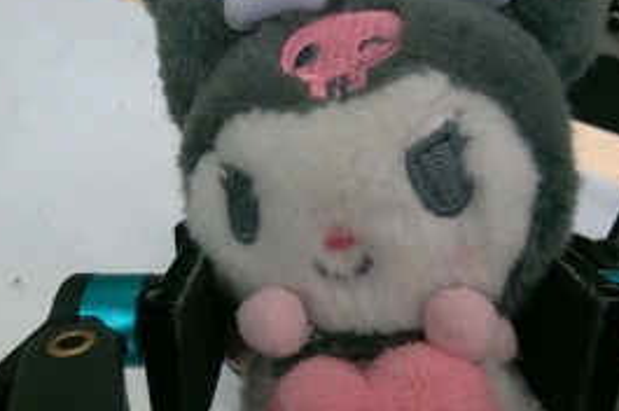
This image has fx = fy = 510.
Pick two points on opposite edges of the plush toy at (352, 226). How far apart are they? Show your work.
Real size ≈ 5.9 cm
Endpoints: (190, 226), (568, 226)
Size in pixels = 568 - 190 = 378 px
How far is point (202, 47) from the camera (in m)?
0.08
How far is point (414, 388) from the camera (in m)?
0.07
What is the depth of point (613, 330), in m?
0.07
